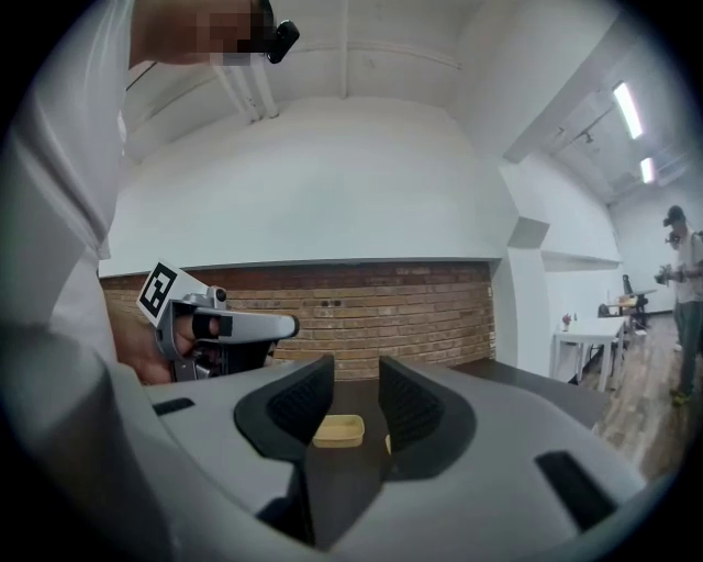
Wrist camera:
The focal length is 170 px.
- lens-to-point at (408, 346) distance: 35.1 inches
- measured depth of the point at (290, 325): 6.4 inches
- camera range to the point at (372, 205): 35.4 inches
- camera depth of the point at (458, 217): 36.0 inches
- estimated depth of the point at (453, 333): 36.1 inches
- measured depth of the point at (272, 213): 33.9 inches
